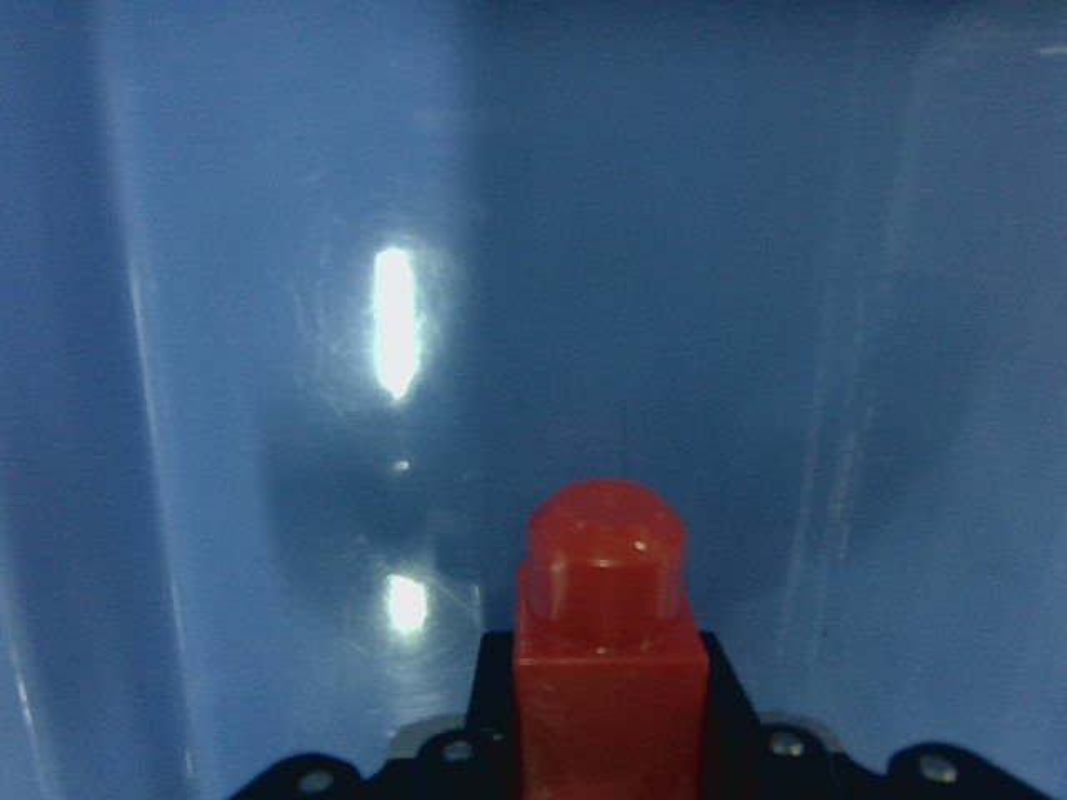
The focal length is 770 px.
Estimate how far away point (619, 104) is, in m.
0.13
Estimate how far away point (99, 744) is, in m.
0.14
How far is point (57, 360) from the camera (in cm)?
12.1
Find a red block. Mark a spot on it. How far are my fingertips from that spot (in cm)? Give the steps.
Where the fingertips would meet: pixel (597, 680), depth ≈ 16.0 cm
Red block: pixel (609, 650), depth ≈ 12.4 cm
Ahead = object depth - fingertip depth = 12.4 - 16.0 = -3.6 cm
Right of the fingertips ≈ -0.1 cm
Down from the fingertips ≈ -1.8 cm
Straight-line distance = sqrt(ahead^2 + right^2 + down^2) = sqrt((-3.6)^2 + (-0.1)^2 + (-1.8)^2) = 4.0 cm
